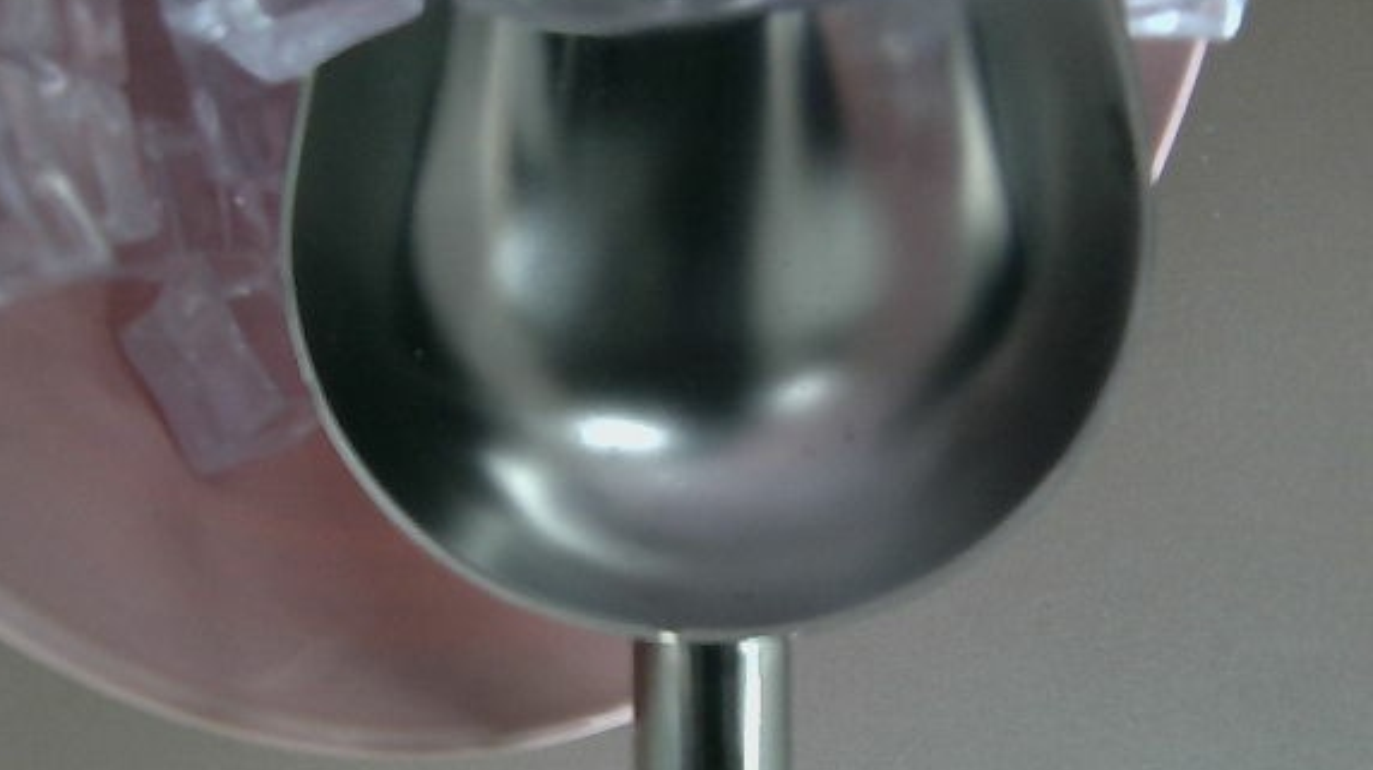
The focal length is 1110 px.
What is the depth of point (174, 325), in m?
0.177
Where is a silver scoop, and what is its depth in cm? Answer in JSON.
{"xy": [697, 327], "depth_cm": 13.9}
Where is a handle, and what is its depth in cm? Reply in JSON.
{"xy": [714, 699], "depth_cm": 11.4}
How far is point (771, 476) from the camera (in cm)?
13.1
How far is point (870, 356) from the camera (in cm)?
13.4
